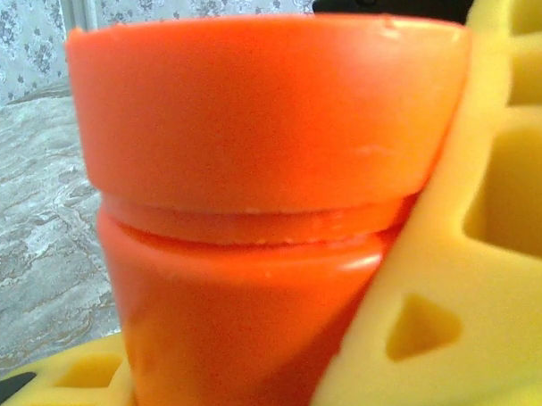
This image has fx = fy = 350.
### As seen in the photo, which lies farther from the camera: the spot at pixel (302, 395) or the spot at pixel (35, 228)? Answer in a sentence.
When the spot at pixel (302, 395) and the spot at pixel (35, 228) are compared by camera distance, the farther is the spot at pixel (35, 228).

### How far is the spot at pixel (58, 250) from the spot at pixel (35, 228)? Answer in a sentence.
The real-world distance between the spot at pixel (58, 250) and the spot at pixel (35, 228) is approximately 4.5 cm.

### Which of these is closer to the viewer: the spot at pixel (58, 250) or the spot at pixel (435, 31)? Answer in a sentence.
Of the spot at pixel (58, 250) and the spot at pixel (435, 31), the one in front from the camera's view is the spot at pixel (435, 31).

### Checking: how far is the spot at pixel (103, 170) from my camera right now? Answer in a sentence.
The spot at pixel (103, 170) sits 4.8 cm from the camera.

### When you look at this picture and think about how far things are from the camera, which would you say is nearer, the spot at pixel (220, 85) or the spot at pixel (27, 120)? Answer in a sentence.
Looking at the spot at pixel (220, 85) and the spot at pixel (27, 120), the camera sits closer to the spot at pixel (220, 85).

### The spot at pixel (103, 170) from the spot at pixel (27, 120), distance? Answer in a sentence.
Taking depth into account, the spot at pixel (103, 170) and the spot at pixel (27, 120) are 62.6 cm apart.

